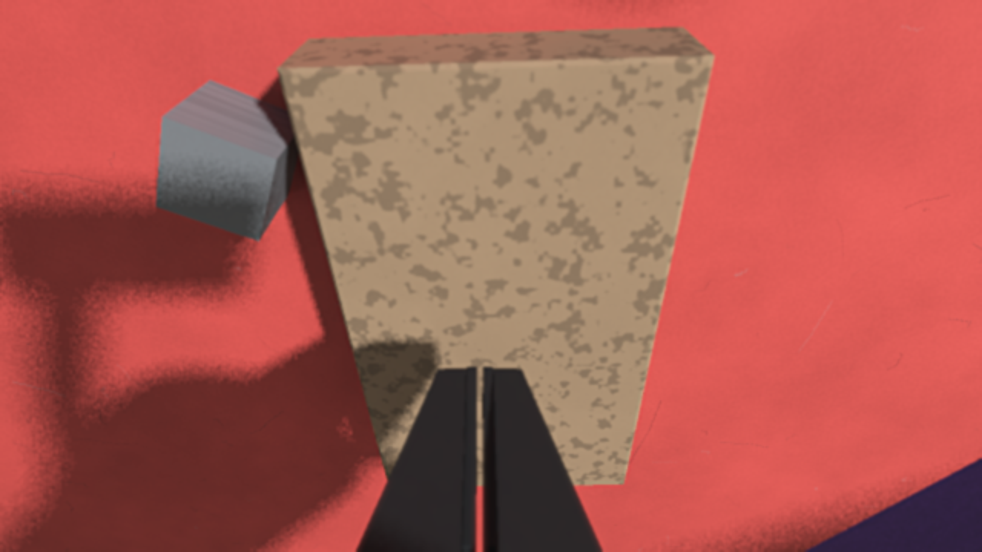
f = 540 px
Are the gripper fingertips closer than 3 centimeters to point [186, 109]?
No
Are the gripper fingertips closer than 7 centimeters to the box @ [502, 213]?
Yes
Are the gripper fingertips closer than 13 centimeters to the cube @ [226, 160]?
Yes
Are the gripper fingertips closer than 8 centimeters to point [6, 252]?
No
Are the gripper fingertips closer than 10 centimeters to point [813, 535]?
No
